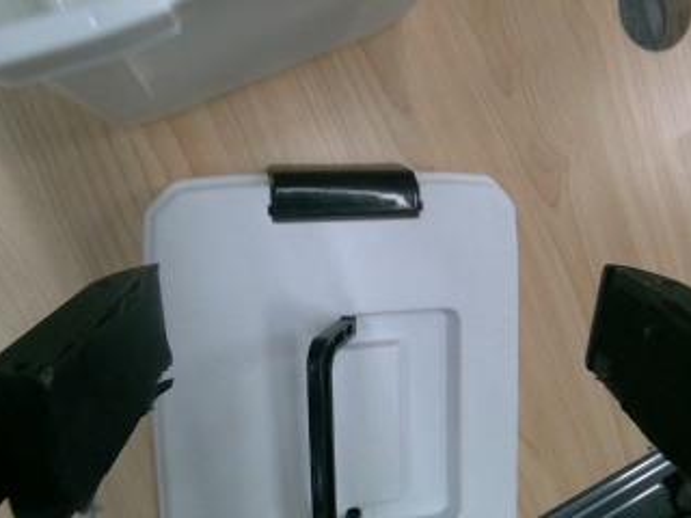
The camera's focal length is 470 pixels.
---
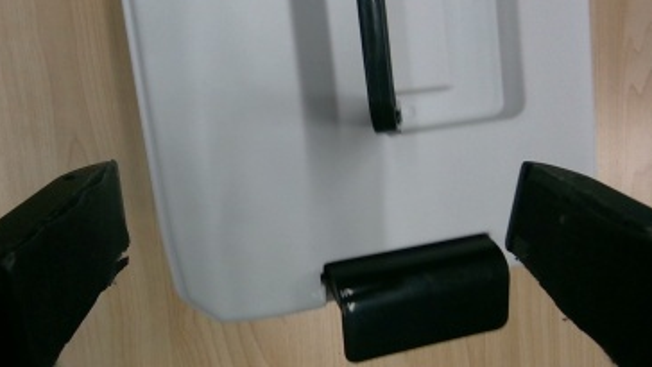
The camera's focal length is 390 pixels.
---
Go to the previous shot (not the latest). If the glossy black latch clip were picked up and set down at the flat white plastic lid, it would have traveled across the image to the left.
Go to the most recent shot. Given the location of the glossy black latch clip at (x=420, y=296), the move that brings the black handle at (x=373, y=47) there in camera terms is 2.0 cm to the right, 8.6 cm down and 1.2 cm forward.
